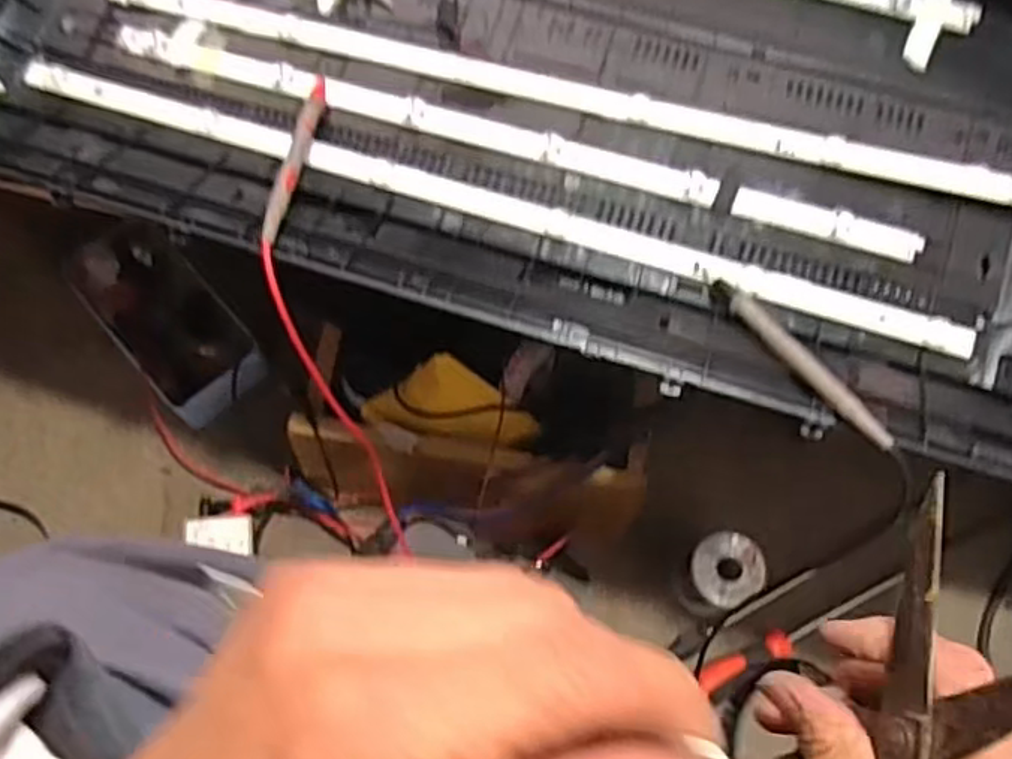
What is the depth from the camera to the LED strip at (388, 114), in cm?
51.8
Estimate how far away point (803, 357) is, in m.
0.445
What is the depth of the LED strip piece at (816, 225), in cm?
49.5
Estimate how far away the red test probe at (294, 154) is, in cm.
49.3
